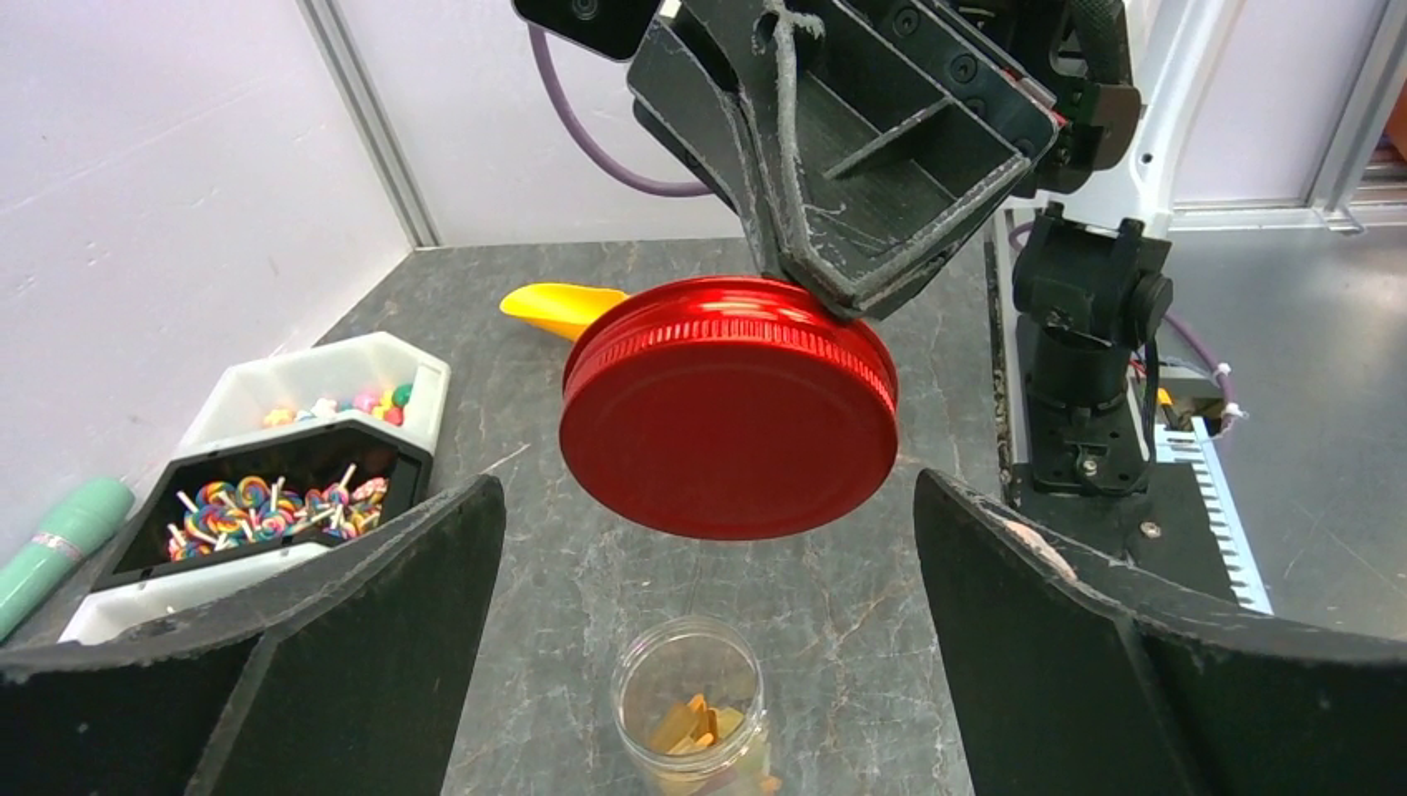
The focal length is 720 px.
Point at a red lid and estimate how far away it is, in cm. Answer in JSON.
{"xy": [730, 430], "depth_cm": 12.4}
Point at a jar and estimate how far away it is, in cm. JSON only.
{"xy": [686, 659], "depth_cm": 32.7}
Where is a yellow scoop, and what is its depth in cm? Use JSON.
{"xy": [555, 305], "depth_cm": 66.7}
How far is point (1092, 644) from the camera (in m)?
0.08
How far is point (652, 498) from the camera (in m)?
0.14
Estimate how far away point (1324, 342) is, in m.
0.54
